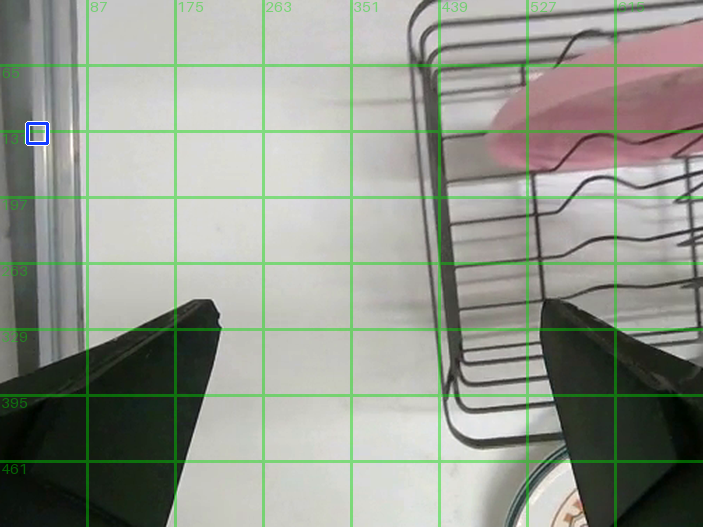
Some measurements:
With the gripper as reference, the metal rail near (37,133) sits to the left.
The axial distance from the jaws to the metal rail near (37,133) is 10.0 inches.
